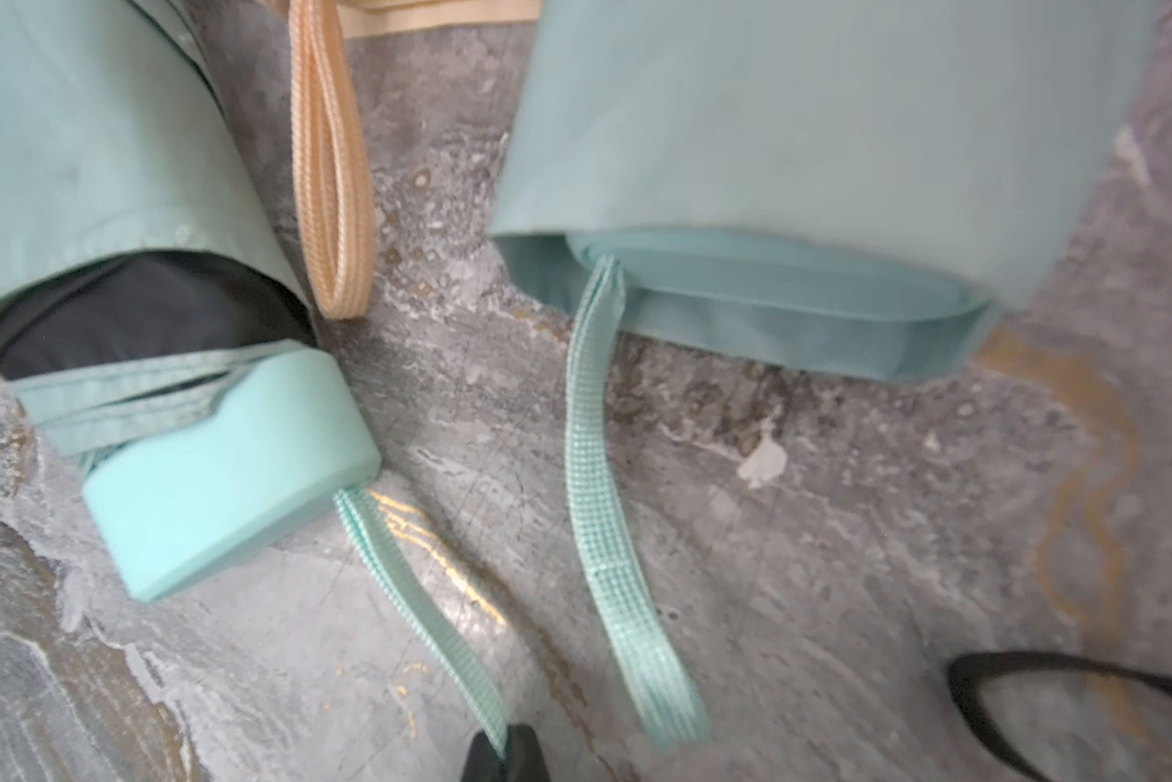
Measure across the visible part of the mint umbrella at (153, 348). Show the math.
Physical size ~ 5.1 cm
Edge pixels: (27, 416), (296, 273)
Apparent size = sqrt((296 - 27)**2 + (416 - 273)**2) = 305 px
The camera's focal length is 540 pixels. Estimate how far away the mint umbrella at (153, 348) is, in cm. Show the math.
Depth = focal length * physical size / apparent size = 540 * 5.1 / 305 = 9.0 cm
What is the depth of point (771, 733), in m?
0.10
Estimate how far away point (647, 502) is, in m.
0.10
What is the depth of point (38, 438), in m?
0.14
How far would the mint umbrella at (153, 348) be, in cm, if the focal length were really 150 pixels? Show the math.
Depth = focal length * physical size / apparent size = 150 * 5.1 / 305 = 2.5 cm
